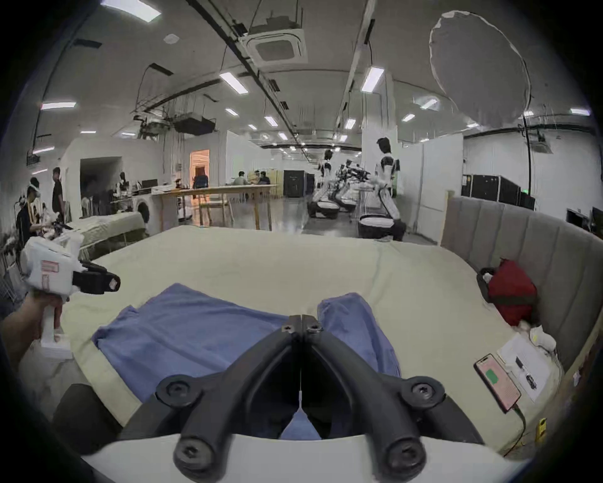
The point at (238, 90) and the point at (385, 186) differ in depth, and the closer of them is the point at (385, 186).
Measured from the camera, the point at (444, 141) is 1.86 metres away.
In this image, the depth of the point at (371, 301) is roughly 0.47 metres.
The extra depth of the point at (449, 208) over the point at (262, 273) is 0.25 metres.
The point at (348, 184) has a depth from the camera of 4.69 metres.
